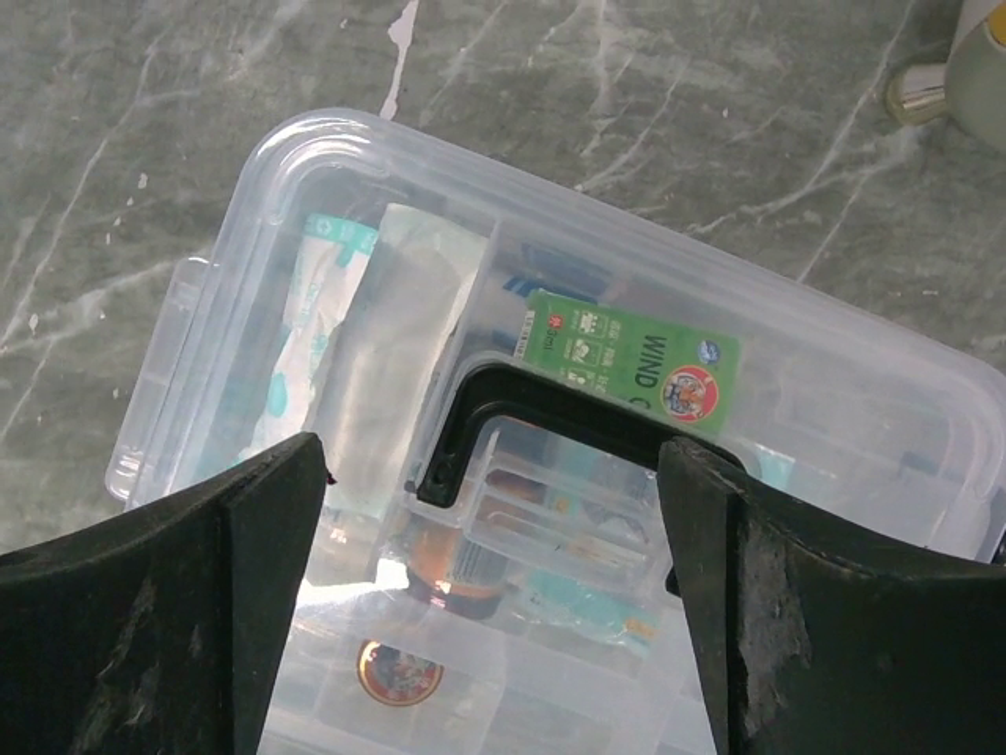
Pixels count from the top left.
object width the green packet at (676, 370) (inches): 0.8
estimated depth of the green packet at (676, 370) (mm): 161
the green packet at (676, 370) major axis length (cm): 5.7
